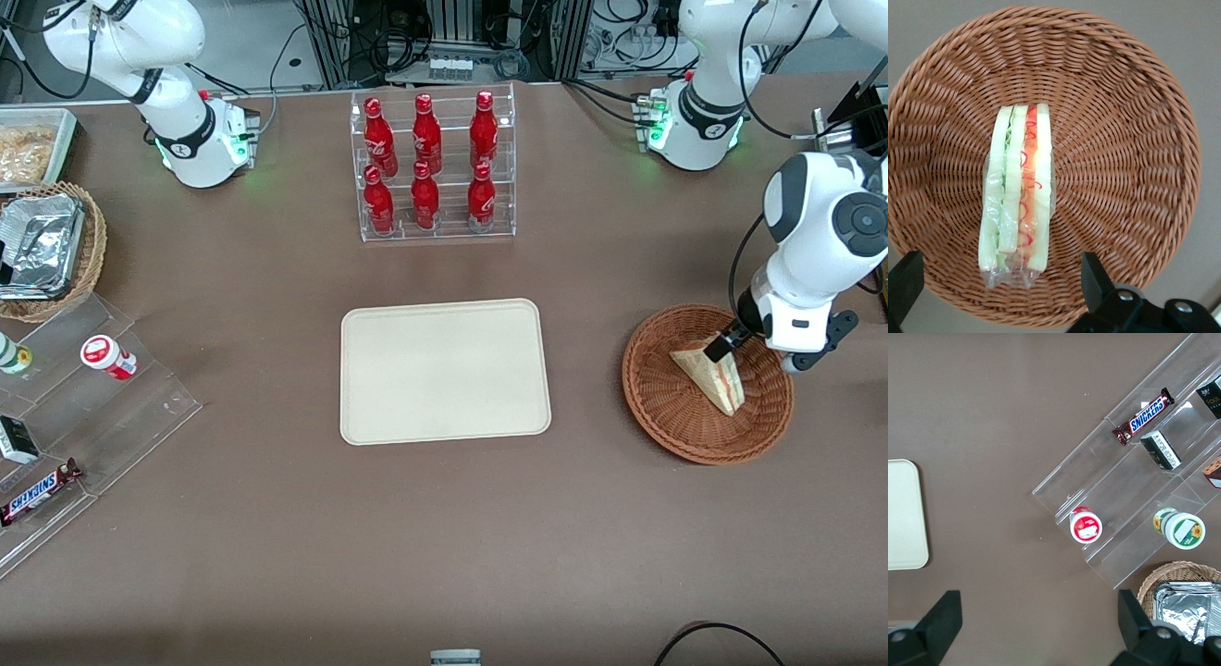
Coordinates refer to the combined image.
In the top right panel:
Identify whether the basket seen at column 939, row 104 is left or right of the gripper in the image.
Left
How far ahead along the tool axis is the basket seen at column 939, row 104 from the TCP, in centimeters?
11.4 centimeters
